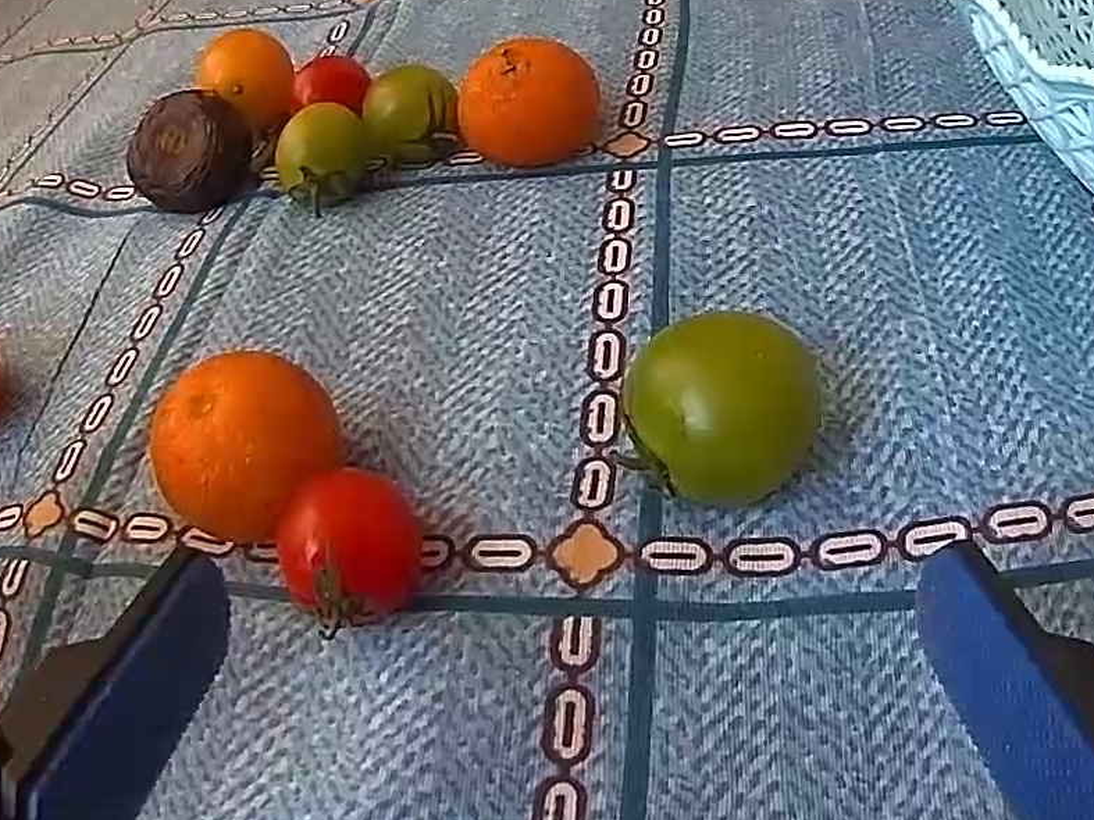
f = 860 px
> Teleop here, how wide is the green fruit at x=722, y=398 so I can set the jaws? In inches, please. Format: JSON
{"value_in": 1.3}
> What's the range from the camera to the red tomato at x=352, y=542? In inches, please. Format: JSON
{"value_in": 5.4}
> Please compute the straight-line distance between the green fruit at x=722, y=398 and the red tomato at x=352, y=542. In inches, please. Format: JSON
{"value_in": 2.6}
